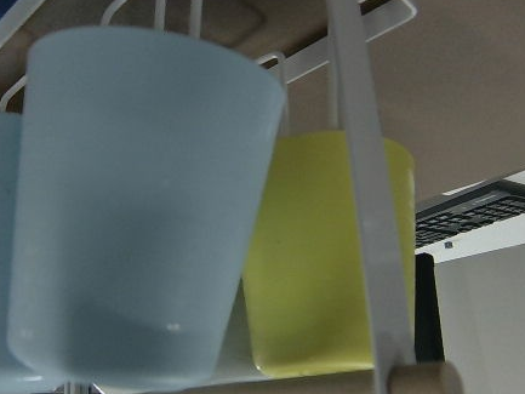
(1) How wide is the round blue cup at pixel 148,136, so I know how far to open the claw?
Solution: About 6 cm, judging by the image.
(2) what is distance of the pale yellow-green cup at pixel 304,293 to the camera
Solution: 20 cm from the camera.
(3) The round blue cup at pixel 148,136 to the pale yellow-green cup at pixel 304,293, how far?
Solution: It comes to 10 cm.
